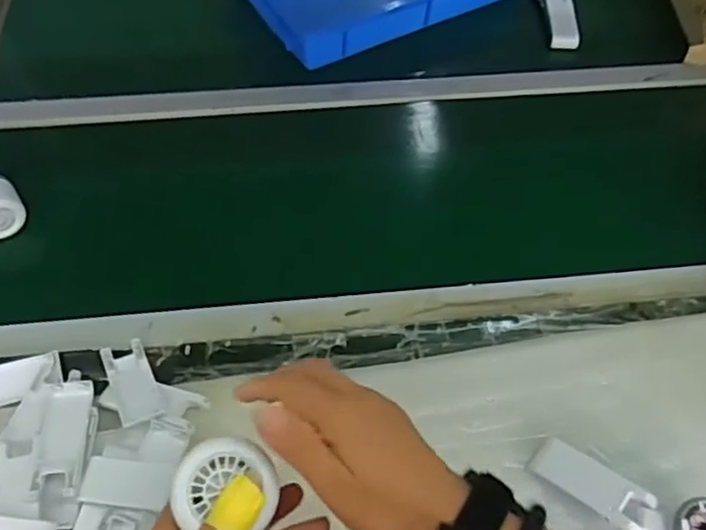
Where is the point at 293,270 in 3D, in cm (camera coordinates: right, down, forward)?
(-7.3, 0.6, 80.9)

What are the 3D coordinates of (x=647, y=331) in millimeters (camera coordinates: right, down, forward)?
(300, 67, 677)

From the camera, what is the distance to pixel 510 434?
0.623m

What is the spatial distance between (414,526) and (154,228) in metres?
0.551

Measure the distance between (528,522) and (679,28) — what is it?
0.837 meters

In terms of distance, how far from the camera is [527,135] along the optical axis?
1.080 m

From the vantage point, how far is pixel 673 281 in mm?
721

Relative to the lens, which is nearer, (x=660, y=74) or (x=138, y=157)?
(x=138, y=157)

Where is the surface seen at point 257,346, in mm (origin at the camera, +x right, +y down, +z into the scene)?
(-97, 82, 671)

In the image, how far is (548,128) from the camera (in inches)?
41.55

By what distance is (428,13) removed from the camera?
37.50 inches

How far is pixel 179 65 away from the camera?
0.924m

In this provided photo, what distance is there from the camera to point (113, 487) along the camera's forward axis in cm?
56.0

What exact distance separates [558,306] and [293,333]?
28.6 cm

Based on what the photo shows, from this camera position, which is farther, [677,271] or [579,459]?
[677,271]

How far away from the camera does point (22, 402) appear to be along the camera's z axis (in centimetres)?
61.6

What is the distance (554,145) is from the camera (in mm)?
1052

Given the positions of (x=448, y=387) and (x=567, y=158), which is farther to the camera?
(x=567, y=158)

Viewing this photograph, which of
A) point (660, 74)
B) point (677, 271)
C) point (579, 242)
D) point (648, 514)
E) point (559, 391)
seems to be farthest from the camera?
point (579, 242)

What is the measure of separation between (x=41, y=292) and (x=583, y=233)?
0.771m

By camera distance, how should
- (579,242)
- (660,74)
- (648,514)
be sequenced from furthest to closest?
(579,242)
(660,74)
(648,514)

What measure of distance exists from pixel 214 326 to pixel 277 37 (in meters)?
0.480

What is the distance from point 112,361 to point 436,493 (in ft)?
1.325
